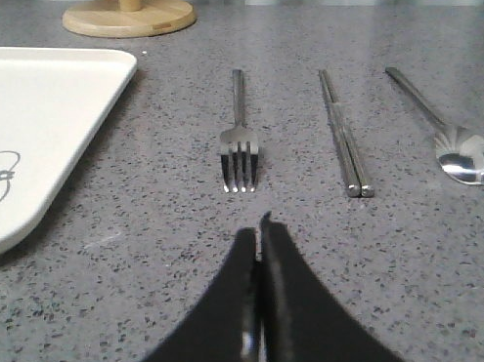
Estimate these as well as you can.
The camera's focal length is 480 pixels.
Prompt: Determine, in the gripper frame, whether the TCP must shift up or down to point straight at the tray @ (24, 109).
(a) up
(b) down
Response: (b) down

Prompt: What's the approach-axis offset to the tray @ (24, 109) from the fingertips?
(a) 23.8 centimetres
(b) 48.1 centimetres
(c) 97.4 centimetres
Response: (a) 23.8 centimetres

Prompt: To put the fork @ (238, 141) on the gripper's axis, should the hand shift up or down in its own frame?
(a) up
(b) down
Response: (b) down

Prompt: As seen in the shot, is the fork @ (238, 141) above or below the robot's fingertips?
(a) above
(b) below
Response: (a) above

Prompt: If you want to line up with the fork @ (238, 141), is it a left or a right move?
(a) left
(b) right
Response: (a) left

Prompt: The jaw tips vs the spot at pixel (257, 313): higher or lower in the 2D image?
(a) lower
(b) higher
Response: (b) higher

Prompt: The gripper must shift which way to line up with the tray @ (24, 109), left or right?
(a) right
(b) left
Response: (b) left

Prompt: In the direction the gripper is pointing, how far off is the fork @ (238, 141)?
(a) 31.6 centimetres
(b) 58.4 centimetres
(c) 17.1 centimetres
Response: (c) 17.1 centimetres

